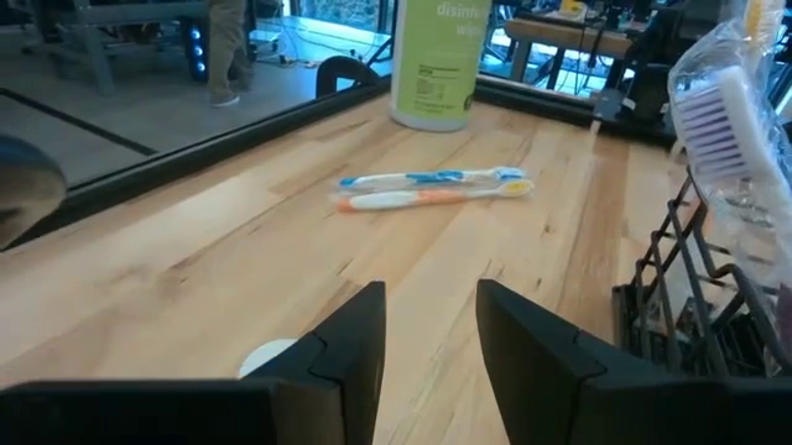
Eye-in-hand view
depth of the toothbrush near (405,198)
Answer:
about 348 millimetres
By how much, and which way, is the toothbrush near (405,198) off to the side of the gripper?
Answer:
left by 5 millimetres
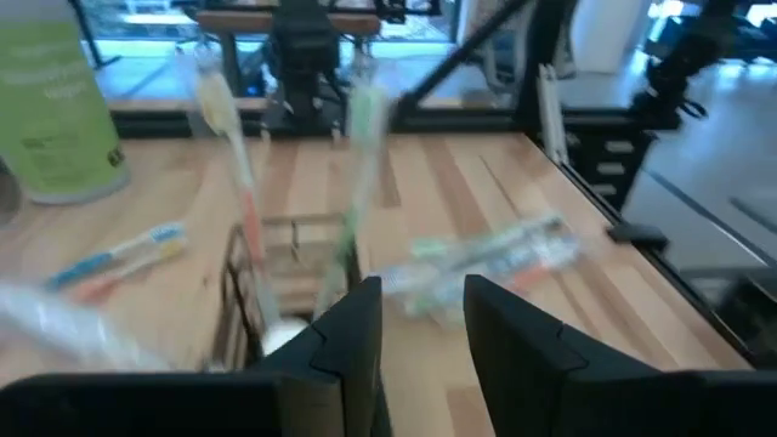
depth of the toothbrush near (168,231)
Answer:
about 383 millimetres
By how much, and which way, is the toothbrush near (168,231) off to the side of the gripper?
Answer:
left by 230 millimetres
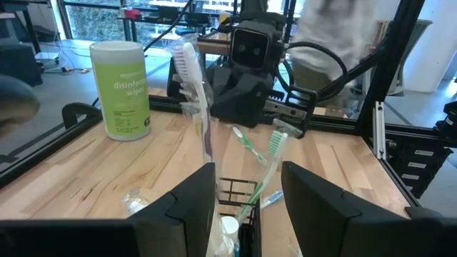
depth of the toothbrush near (278,139)
Answer:
about 233 millimetres
By how much, and which way, is the toothbrush near (278,139) off to the side of the gripper?
Answer:
right by 39 millimetres
